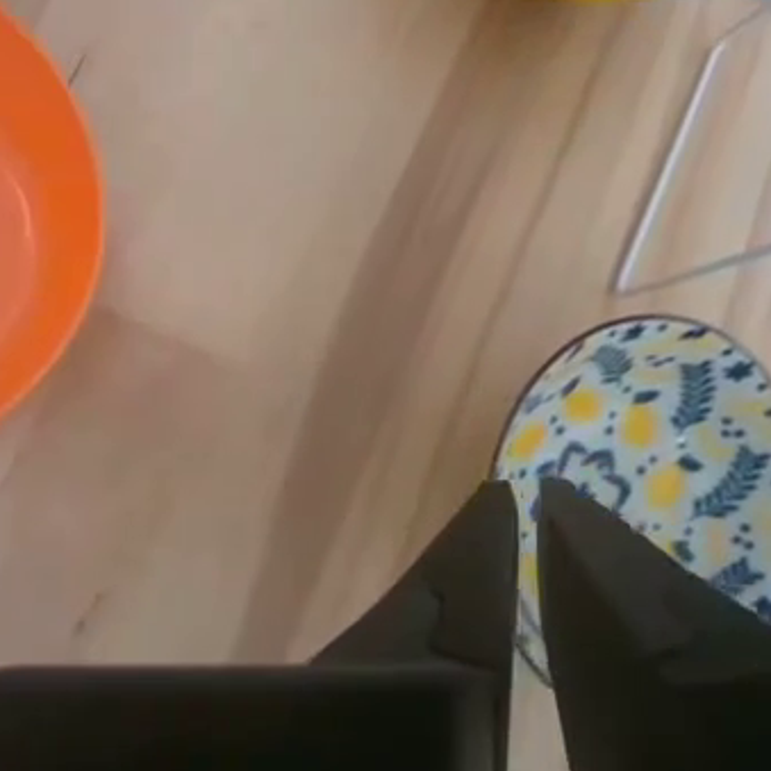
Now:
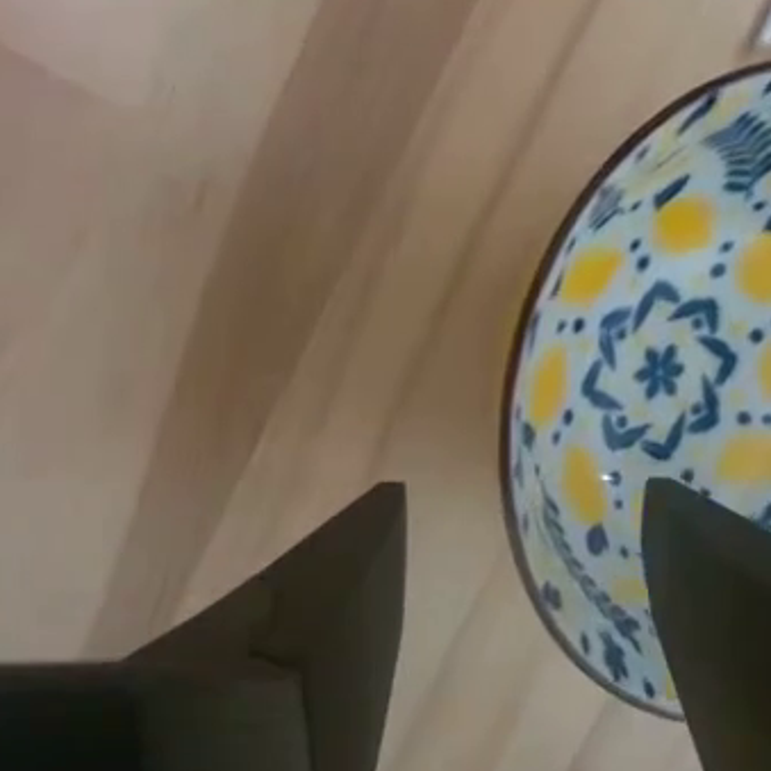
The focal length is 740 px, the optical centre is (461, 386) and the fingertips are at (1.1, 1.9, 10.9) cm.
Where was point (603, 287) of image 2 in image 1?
[537, 448]
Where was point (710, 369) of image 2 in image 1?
[613, 495]
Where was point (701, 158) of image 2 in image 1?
[585, 366]
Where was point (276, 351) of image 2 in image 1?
[334, 498]
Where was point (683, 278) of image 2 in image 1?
[587, 437]
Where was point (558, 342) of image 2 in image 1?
[512, 485]
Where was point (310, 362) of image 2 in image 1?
[357, 503]
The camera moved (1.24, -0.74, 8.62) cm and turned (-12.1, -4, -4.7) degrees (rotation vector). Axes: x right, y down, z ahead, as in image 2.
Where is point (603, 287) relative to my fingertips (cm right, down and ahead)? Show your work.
Same point in image 1: (537, 448)
Lens distortion: small
Without the rotation = (537, 448) rotated by (12.1, 4, 4.7) degrees = (591, 299)
Disparity in x = 591 - 603 = -12 px
Pixels from centre = 591 - 461 = 130 px
Depth = (focal length * move right - pixels from centre * move ahead) / disparity = (740 * 1.24 - 130 * 8.62) / (-12) = (917.6 - 1120.6) / (-12) = -203 / (-12) = 16.9 cm
Right of the camera = (x - centre x) * depth / focal length = (603 - 461) * 16.9 / 740 = 3.2 cm
Down from the camera = (y - centre y) * depth / focal length = (287 - 386) * 16.9 / 740 = -2.3 cm
Offset = (right, down, depth) - fingertips = (3.2, -2.3, 16.9) - (1.1, 1.9, 10.9) = (2.1, -4.2, 6.0) cm
Between the fingers? no
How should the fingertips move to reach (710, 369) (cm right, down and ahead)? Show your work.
Same point in image 1: (613, 495)
Lens distortion: small
Without the rotation = (613, 495) rotated by (12.1, 4, 4.7) degrees = (663, 353)
Disparity in x = 663 - 710 = -47 px
Pixels from centre = 663 - 461 = 202 px
Depth = (focal length * move right - pixels from centre * move ahead) / disparity = (740 * 1.24 - 202 * 8.62) / (-47) = (917.6 - 1741.24) / (-47) = -823.64 / (-47) = 17.5 cm
Right of the camera = (x - centre x) * depth / focal length = (710 - 461) * 17.5 / 740 = 5.9 cm
Down from the camera = (y - centre y) * depth / focal length = (369 - 386) * 17.5 / 740 = -0.4 cm
Offset = (right, down, depth) - fingertips = (5.9, -0.4, 17.5) - (1.1, 1.9, 10.9) = (4.8, -2.3, 6.6) cm
Between the fingers? no
